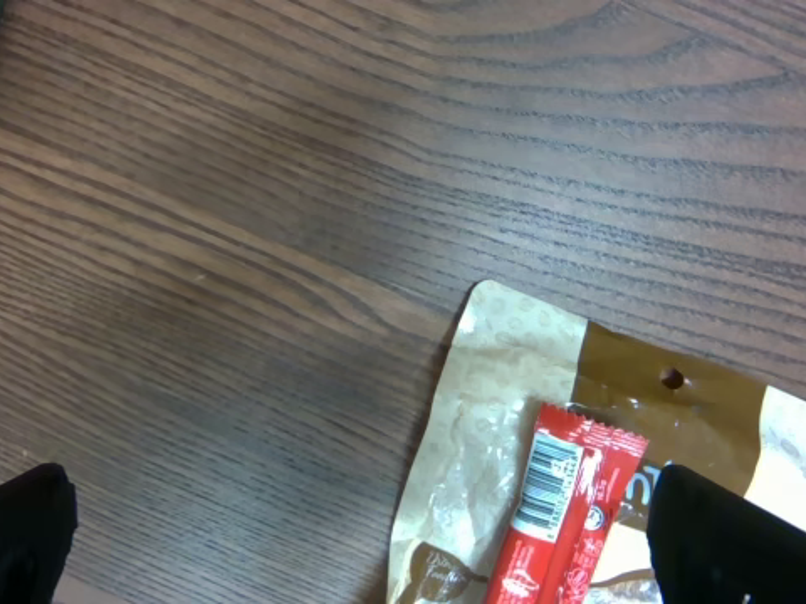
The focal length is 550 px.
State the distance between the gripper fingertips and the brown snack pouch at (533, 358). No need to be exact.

about 117 mm

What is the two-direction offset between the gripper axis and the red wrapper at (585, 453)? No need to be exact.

73 mm right; 46 mm down

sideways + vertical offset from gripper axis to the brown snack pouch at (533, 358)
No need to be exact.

63 mm right; 30 mm down

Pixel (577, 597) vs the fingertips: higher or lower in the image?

lower

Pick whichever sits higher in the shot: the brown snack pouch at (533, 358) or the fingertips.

the brown snack pouch at (533, 358)

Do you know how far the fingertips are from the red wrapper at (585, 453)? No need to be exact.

about 107 mm

